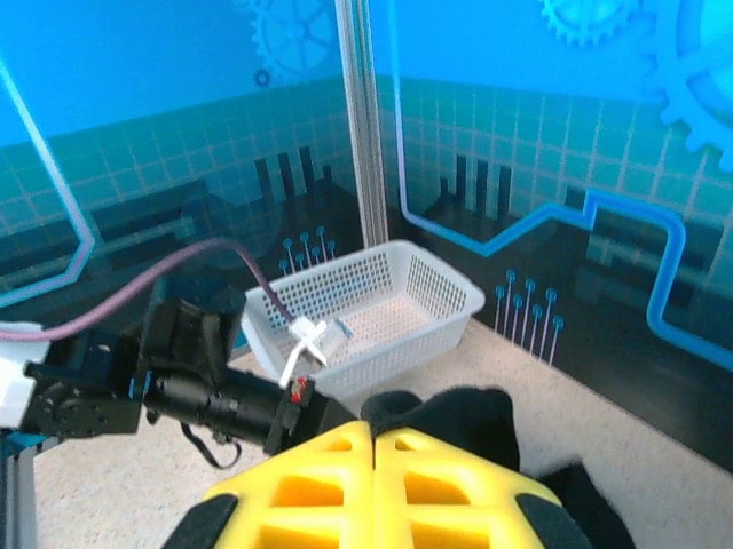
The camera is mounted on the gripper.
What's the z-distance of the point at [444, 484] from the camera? about 2.8 inches
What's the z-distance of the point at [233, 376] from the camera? about 14.6 inches
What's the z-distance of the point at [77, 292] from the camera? about 26.6 inches
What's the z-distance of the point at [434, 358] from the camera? about 28.9 inches
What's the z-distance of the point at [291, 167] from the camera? about 31.6 inches
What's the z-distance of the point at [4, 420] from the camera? about 11.9 inches
